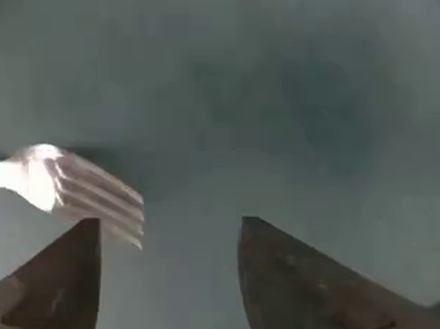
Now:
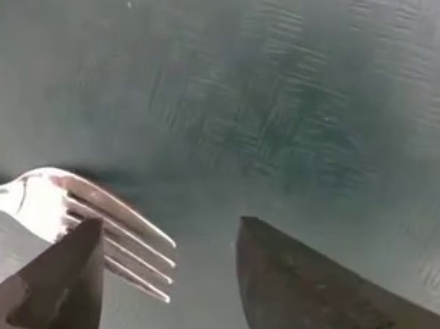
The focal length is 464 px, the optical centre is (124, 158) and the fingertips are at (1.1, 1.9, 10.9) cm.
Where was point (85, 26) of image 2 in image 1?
[84, 19]
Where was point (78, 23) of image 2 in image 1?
[77, 17]
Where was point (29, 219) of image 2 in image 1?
[32, 194]
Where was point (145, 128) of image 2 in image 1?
[139, 109]
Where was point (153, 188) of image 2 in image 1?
[140, 160]
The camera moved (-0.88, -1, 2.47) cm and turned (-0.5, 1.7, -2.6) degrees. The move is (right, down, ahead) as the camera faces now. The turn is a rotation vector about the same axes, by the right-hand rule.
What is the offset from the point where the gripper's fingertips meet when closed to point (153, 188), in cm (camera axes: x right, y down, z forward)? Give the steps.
In image 1: (140, 160)
Lens distortion: small
With the camera's turn undone = (140, 160) rotated by (0.5, -1.7, 2.6) degrees = (126, 156)
Shift in y = 156 − 188 = -32 px
Pixels from centre = 156 − 158 = -2 px
Depth = (focal length × move down − pixels from centre × move ahead) / shift = (464 × (-1) − (-2) × 2.47) / (-32) = (-464 − (-4.94)) / (-32) = -459.06 / (-32) = 14.3 cm
Right of the camera = (x − centre x) × depth / focal length = (153 − 124) × 14.3 / 464 = 0.9 cm
Down from the camera = (y − centre y) × depth / focal length = (188 − 158) × 14.3 / 464 = 0.9 cm
From the fingertips = (right, down, depth) − fingertips = (0.9, 0.9, 14.3) − (1.1, 1.9, 10.9) = (-0.2, -1.0, 3.4) cm
If I closed now, would that point be between the fingertips? no
